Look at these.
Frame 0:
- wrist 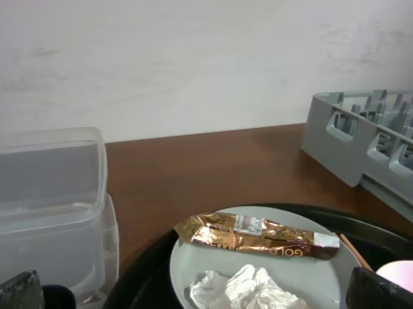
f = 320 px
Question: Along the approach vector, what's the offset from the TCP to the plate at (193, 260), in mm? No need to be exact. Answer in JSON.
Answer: {"answer_mm": 186}

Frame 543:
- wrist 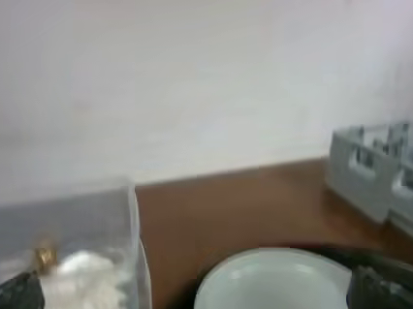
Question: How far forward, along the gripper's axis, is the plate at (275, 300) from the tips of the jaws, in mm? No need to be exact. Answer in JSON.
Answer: {"answer_mm": 175}

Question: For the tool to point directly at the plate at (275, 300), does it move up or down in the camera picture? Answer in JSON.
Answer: {"answer": "down"}

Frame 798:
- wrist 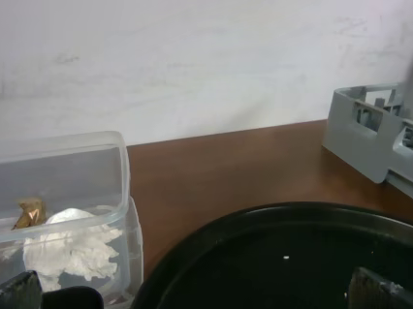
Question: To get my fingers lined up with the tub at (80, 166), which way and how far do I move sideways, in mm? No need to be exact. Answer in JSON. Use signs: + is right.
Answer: {"right_mm": -149}

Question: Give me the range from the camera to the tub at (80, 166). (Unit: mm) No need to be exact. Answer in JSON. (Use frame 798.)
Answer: {"answer_mm": 401}

